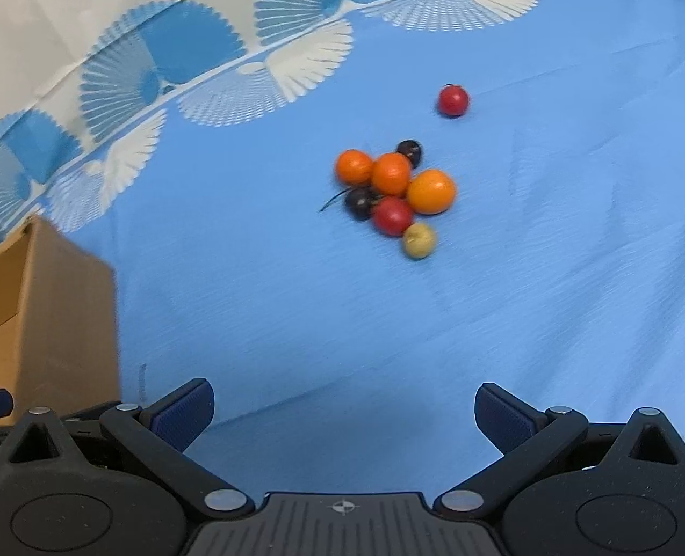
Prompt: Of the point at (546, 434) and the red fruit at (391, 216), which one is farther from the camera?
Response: red fruit at (391, 216)

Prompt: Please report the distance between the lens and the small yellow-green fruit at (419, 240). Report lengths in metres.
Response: 0.290

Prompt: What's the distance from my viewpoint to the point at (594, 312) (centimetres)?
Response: 24.0

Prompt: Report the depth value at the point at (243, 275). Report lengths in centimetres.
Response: 34.9

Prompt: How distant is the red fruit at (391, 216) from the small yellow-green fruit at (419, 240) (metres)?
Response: 0.032

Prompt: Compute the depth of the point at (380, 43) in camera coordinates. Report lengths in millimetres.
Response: 444

